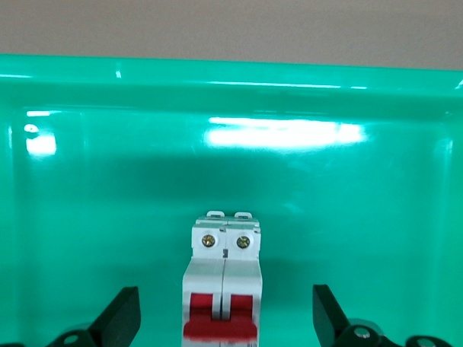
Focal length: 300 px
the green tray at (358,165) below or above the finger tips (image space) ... Above.
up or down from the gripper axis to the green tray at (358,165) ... Up.
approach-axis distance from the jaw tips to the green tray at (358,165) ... 4cm.
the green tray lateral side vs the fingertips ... Right.
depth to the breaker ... 14cm.
